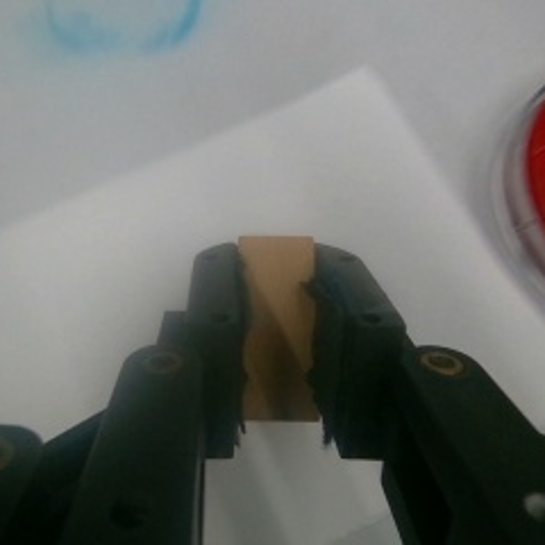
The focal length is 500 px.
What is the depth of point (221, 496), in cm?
11.5
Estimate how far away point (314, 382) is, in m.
0.091
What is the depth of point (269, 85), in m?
0.146
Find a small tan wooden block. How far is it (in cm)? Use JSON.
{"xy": [278, 255], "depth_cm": 9.6}
